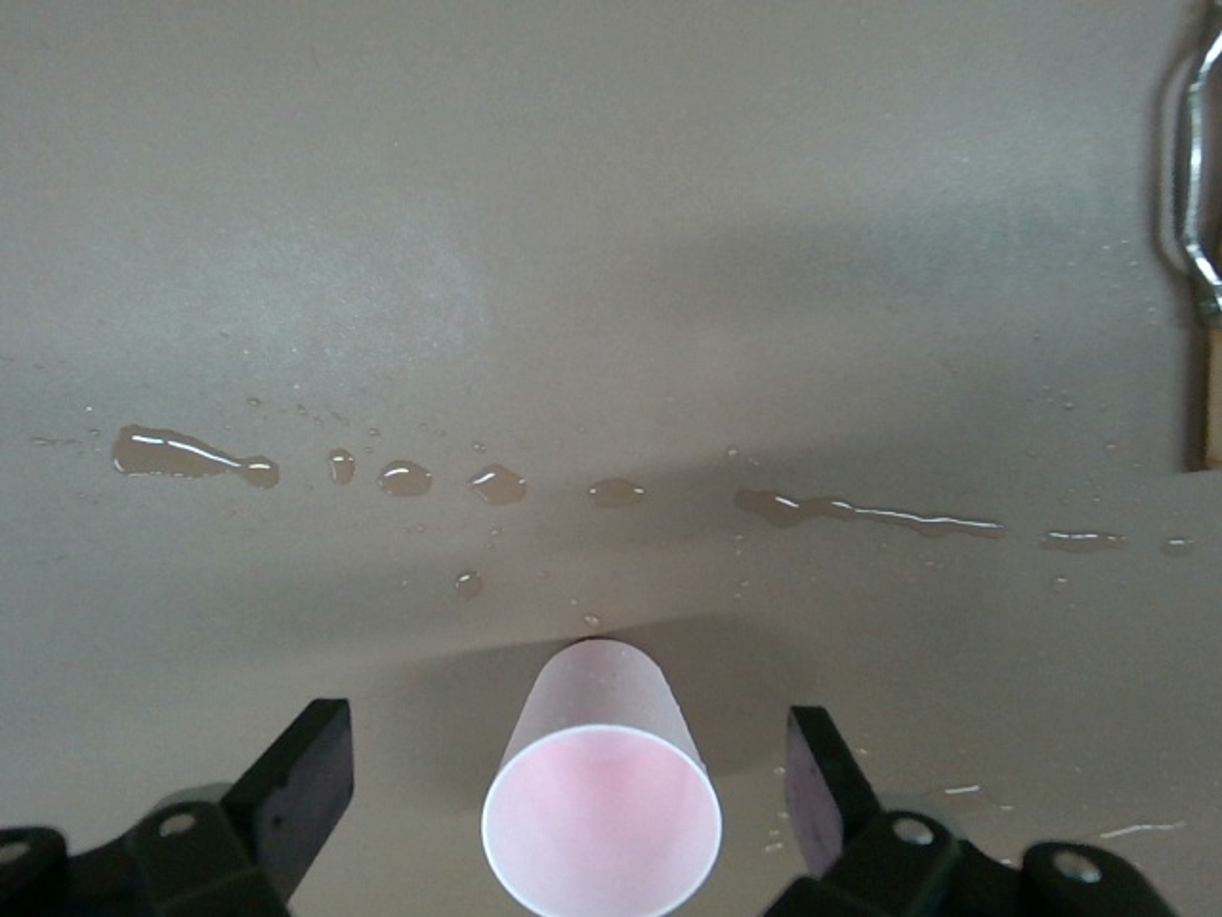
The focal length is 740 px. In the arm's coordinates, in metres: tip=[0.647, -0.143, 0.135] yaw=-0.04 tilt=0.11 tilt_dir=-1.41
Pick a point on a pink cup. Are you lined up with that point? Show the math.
Pink cup: at (575, 841)
Where the gripper would land: (584, 553)
Error right in the picture ≈ -0.004 m
Error up in the picture ≈ -0.097 m
Picture right, in the arm's axes = (cos(yaw), sin(yaw)) = (cos(-0.04), sin(-0.04)) = (0.999, -0.040)
Picture up, in the arm's axes = (-sin(yaw), cos(yaw)) = (0.040, 0.999)
Move = error right × picture right + error up × picture up = -0.004 × (0.999, -0.040) + (-0.097) × (0.040, 0.999) = (-0.008, -0.097) m
Goal = tip + move = (0.647, -0.143) + (-0.008, -0.097) = (0.639, -0.240) m
Distance to move = √((-0.008)² + (-0.097)²) = 0.097 m
Lined up (within 0.02 m)? 0.097 ≥ 0.02, so no
